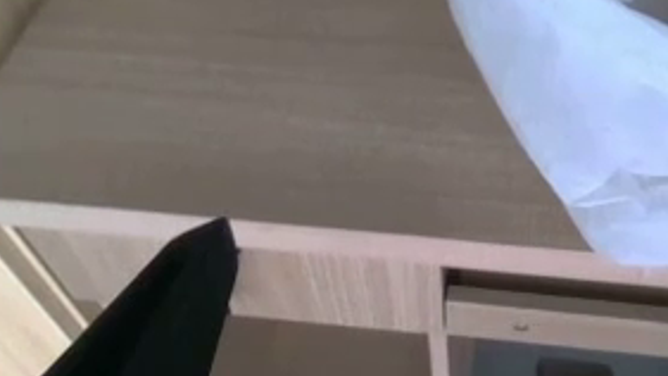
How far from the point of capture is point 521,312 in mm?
536

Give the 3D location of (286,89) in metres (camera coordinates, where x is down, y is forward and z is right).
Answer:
(-0.065, 0.555, -0.029)

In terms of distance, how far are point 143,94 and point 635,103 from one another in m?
0.340

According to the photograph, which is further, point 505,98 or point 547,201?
point 547,201

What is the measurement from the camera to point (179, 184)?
1.670ft

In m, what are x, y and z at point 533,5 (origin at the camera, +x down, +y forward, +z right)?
(-0.082, 0.358, 0.091)

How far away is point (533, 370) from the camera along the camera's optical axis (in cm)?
114.8

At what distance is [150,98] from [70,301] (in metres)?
0.276

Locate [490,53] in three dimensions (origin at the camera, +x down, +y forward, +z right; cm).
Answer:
(-6.7, 39.9, 8.0)

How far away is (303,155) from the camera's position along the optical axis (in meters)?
0.514

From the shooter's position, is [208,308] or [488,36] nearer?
[208,308]

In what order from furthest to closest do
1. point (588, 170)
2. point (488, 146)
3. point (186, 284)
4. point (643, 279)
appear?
point (488, 146)
point (643, 279)
point (588, 170)
point (186, 284)

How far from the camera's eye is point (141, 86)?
572 mm

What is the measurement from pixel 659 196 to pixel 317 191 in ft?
0.679

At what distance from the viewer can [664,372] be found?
112.0 centimetres

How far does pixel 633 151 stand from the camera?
1.179 feet

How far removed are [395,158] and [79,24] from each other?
0.876 ft

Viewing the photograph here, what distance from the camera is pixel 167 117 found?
0.549 metres

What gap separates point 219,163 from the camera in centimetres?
51.8

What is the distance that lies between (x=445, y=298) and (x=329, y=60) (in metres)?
0.185

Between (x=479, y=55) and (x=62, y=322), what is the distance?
50.3 cm

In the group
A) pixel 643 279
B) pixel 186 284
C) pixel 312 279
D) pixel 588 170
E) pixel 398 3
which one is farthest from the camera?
pixel 398 3

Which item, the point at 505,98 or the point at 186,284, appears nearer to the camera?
the point at 186,284
